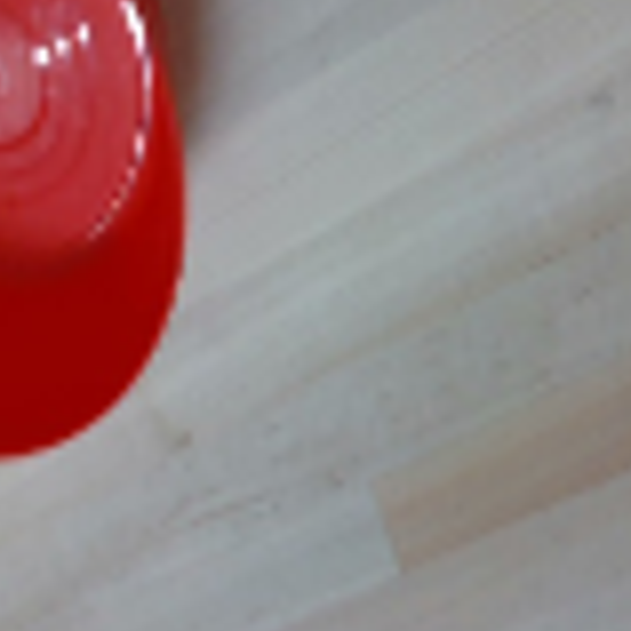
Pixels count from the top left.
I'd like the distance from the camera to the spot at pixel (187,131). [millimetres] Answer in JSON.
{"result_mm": 281}
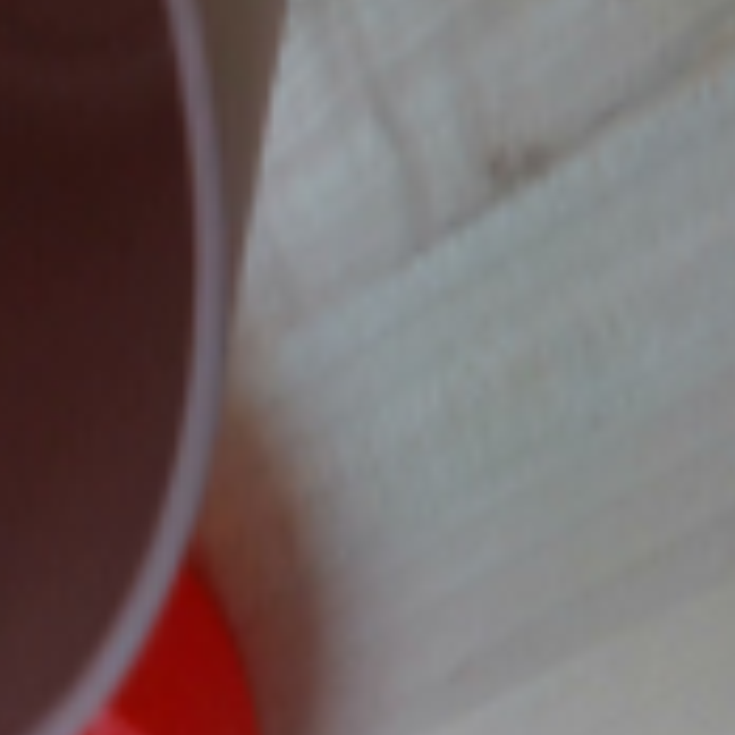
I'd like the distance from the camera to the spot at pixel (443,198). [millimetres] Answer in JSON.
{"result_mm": 173}
